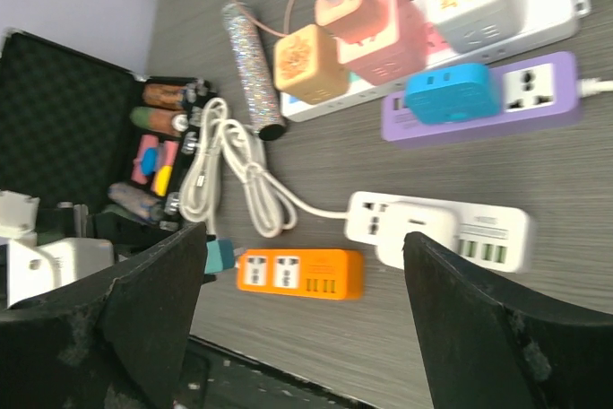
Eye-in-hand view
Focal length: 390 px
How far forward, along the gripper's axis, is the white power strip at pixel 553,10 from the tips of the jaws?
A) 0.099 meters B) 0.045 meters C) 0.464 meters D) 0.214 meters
D)
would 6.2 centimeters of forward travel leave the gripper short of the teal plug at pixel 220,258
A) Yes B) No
A)
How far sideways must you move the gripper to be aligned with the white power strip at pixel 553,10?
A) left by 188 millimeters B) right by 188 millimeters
B)
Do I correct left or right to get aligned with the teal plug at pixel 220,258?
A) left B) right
A)
